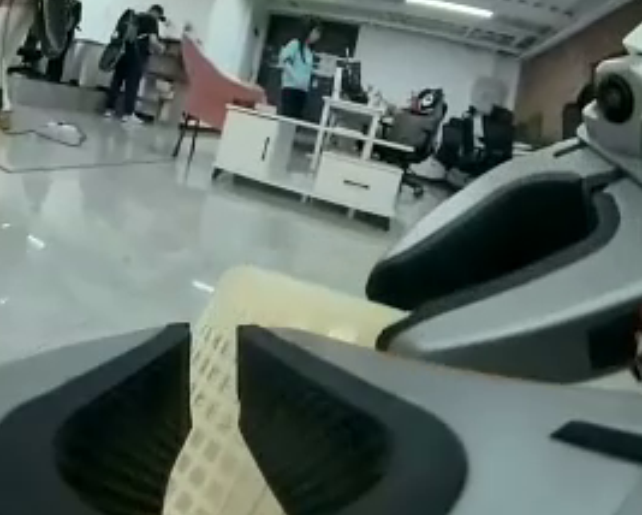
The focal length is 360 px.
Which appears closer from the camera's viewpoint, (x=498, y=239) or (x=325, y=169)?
(x=498, y=239)

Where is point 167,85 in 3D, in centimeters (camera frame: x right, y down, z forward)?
(-196.6, -222.1, 408.6)

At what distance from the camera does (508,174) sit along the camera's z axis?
152mm

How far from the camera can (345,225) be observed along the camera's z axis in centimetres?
177.2

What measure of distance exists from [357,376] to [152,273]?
783 millimetres

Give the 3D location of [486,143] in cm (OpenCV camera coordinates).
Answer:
(178.3, -109.7, 374.0)

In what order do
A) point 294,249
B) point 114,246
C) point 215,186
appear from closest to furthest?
point 114,246, point 294,249, point 215,186

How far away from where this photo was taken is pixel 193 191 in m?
1.55

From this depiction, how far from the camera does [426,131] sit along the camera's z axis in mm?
3735

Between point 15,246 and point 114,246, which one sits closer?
point 15,246

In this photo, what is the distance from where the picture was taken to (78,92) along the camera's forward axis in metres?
3.43

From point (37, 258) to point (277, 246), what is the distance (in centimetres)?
74.2

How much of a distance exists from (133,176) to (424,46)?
201.87 inches

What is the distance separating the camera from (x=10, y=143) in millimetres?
1272

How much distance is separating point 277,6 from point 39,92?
3.74m

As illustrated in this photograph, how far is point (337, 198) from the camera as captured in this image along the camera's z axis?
1.84m

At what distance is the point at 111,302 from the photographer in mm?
605
